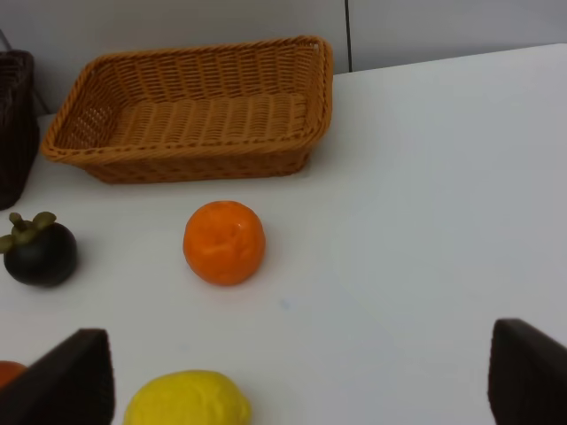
distance from camera to the lemon at (186, 398), in millimetres? Answer in a sentence.
Looking through the camera, the lemon at (186, 398) is about 345 millimeters away.
Which one is more in the foreground, the point at (151, 336) or the point at (179, 89)? Answer in a sentence.
Of the two, the point at (151, 336) and the point at (179, 89), the one nearest the camera is the point at (151, 336).
How far off is the point at (87, 282) from the lemon at (186, 398), in millimetres? Answer in a sentence.
From the lemon at (186, 398) to the point at (87, 282) it is 198 millimeters.
Distance of the point at (362, 169) from the lens, in millimetres? Answer in a sentence.
The point at (362, 169) appears at a camera distance of 553 millimeters.
How much is the distance from the point at (39, 174) to the point at (179, 89), in millimetres? Answer in a sentence.
The segment joining the point at (39, 174) and the point at (179, 89) has a length of 190 millimeters.
The point at (461, 334) from the point at (151, 336), distance, in millimetres? Reply in plain English.
Straight-line distance, the point at (461, 334) to the point at (151, 336): 246 millimeters.
